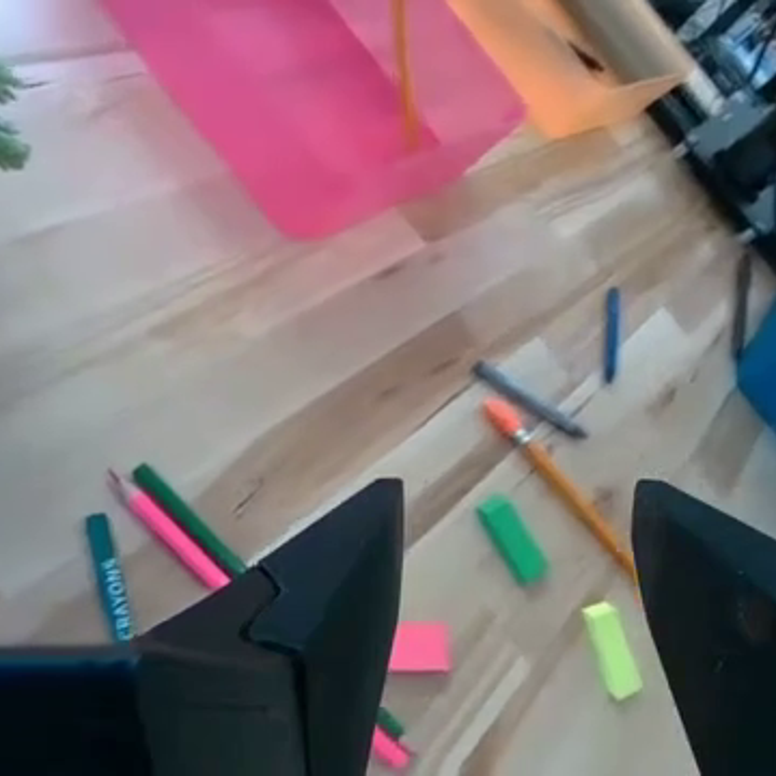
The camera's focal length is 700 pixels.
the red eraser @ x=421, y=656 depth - 328mm.
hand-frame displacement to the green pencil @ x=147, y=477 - Left by 146mm, down by 79mm, forward by 170mm.
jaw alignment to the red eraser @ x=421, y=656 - Left by 32mm, down by 172mm.
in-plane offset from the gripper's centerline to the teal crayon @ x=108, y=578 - Left by 150mm, down by 105mm.
